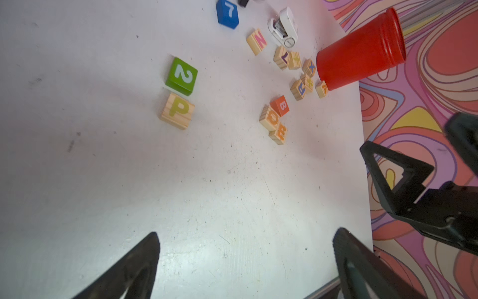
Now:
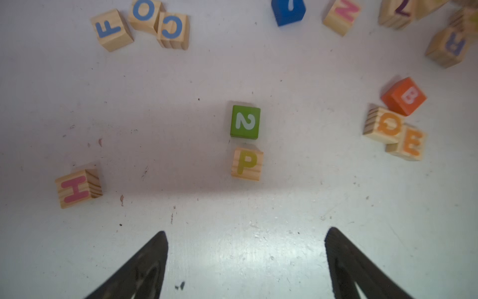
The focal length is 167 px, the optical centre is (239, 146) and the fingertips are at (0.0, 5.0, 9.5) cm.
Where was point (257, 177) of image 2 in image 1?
[186, 124]
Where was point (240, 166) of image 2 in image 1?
[173, 109]
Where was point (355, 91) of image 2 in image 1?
[258, 93]
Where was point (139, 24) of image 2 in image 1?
out of view
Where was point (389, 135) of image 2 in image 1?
[272, 124]
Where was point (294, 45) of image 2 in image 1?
[227, 43]
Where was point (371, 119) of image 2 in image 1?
[264, 112]
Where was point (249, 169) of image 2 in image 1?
[180, 115]
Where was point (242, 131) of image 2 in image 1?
[179, 81]
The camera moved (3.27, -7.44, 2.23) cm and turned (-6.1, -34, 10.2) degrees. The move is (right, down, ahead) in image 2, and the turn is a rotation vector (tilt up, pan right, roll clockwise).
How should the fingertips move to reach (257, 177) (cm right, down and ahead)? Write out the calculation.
In image 1: (186, 124)
Lens distortion: small
Without the rotation = (186, 124) rotated by (6.1, 34, -10.2) degrees = (283, 106)
Parallax in y = 106 - 177 = -71 px
Pixels from centre = 106 - 146 = -40 px
Depth = (focal length * move down - pixels from centre * move ahead) / parallax = (167 * (-7.44) - (-40) * 2.23) / (-71) = (-1242.48 - (-89.2)) / (-71) = -1153.28 / (-71) = 16.2 cm
Right of the camera ~ 1.7 cm
Down from the camera ~ 2.7 cm
Offset = (right, down, depth) - fingertips = (1.7, 2.7, 16.2) - (0.0, 5.0, 9.5) = (1.7, -2.3, 6.7) cm
If I closed now, would that point be between the fingertips? no
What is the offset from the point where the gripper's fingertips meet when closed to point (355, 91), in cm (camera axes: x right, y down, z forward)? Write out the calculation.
In image 1: (258, 93)
Lens distortion: small
Without the rotation = (258, 93) rotated by (6.1, 34, -10.2) degrees = (368, 39)
Parallax in y = 39 - 91 = -52 px
Pixels from centre = 39 - 146 = -107 px
Depth = (focal length * move down - pixels from centre * move ahead) / parallax = (167 * (-7.44) - (-107) * 2.23) / (-52) = (-1242.48 - (-238.61)) / (-52) = -1003.87 / (-52) = 19.3 cm
Right of the camera ~ 13.5 cm
Down from the camera ~ -5.9 cm
Offset = (right, down, depth) - fingertips = (13.5, -5.9, 19.3) - (0.0, 5.0, 9.5) = (13.5, -10.9, 9.8) cm
If I closed now, would that point be between the fingertips? no
